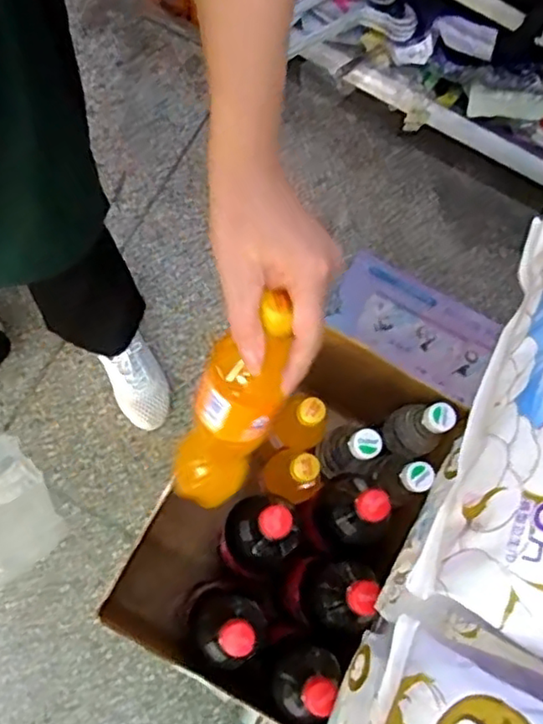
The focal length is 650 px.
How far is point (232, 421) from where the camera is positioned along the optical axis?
0.464m

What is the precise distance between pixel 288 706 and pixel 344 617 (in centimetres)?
10.1

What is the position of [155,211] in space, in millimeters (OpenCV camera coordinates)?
(-247, -316, 1369)

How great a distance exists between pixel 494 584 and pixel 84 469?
108.0 cm

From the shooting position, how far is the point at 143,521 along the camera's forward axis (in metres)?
1.143

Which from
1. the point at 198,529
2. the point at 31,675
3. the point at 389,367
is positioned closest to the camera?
the point at 389,367

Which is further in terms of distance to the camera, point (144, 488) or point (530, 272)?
point (144, 488)

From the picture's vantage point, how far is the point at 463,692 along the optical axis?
166 mm

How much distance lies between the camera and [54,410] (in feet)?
3.925

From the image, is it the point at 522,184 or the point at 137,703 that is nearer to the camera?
the point at 137,703

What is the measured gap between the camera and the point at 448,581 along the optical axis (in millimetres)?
184

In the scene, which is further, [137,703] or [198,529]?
[137,703]

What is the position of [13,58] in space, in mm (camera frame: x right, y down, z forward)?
(-195, -228, 488)

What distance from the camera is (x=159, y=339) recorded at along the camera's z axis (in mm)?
1273

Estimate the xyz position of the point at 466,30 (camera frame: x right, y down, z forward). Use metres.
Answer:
(0.349, -0.598, 1.232)

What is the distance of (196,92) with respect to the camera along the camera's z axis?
4.994ft

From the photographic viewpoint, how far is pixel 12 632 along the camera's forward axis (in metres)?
1.066

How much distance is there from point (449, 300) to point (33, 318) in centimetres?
84.6

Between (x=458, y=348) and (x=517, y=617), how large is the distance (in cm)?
123.7

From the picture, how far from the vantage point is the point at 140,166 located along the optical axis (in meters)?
1.381

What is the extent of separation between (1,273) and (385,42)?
960 millimetres

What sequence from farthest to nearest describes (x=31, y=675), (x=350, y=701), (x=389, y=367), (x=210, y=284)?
(x=210, y=284)
(x=31, y=675)
(x=389, y=367)
(x=350, y=701)
